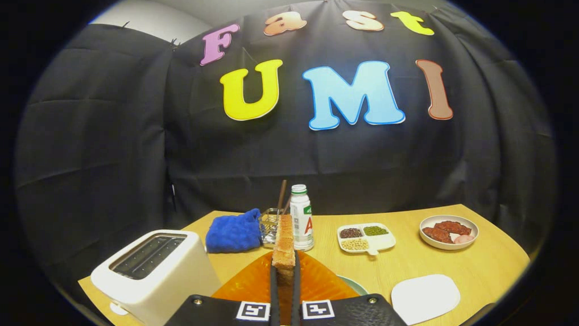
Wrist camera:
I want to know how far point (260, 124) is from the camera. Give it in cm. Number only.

74.3

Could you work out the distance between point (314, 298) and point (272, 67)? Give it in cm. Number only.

85.2

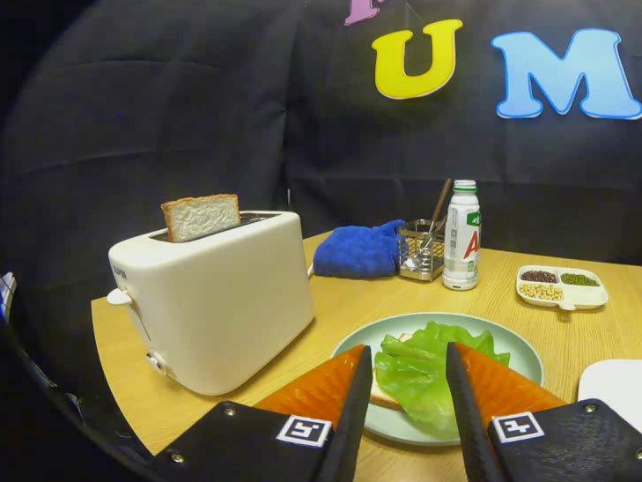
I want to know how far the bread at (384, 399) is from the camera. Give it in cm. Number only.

20.8

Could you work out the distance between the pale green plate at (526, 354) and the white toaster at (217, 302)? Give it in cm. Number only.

30.3

